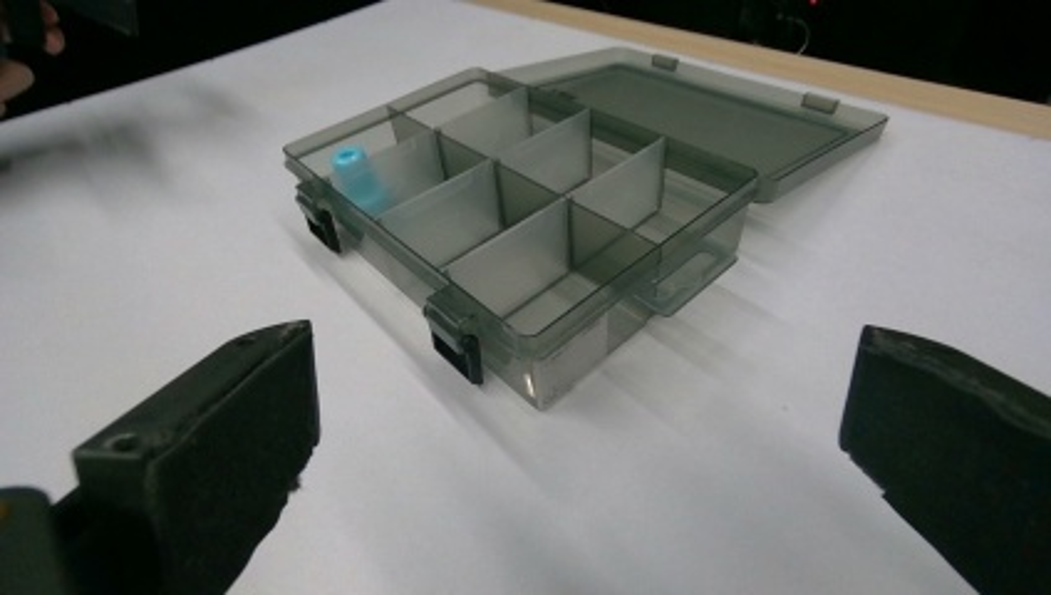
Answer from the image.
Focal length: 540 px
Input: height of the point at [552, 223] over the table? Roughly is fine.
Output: Approximately 3 cm.
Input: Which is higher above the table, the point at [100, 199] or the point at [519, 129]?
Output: The point at [519, 129].
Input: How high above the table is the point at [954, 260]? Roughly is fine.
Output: Approximately 0 cm.
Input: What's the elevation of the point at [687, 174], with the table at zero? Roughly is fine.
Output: Approximately 3 cm.
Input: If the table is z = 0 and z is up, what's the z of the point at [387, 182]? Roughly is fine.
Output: Approximately 3 cm.
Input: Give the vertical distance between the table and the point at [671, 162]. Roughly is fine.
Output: Approximately 3 cm.
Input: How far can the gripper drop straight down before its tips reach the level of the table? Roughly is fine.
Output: Approximately 8 cm.
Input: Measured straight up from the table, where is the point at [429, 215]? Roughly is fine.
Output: Approximately 3 cm.
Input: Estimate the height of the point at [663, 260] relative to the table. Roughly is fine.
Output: Approximately 4 cm.
